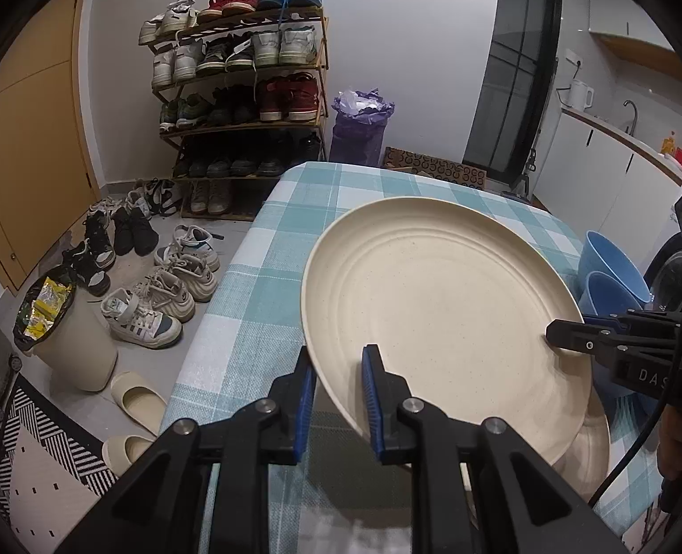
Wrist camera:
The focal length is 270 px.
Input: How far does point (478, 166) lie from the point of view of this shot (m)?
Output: Estimated at 1.711 m.
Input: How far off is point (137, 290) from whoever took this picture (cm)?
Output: I'd estimate 70.0 cm.
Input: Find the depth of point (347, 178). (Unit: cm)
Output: I'd say 48.4 cm.
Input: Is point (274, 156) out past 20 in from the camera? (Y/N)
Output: Y
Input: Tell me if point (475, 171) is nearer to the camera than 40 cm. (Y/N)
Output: N
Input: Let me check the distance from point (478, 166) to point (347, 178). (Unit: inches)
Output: Roughly 67.3 in in a straight line.
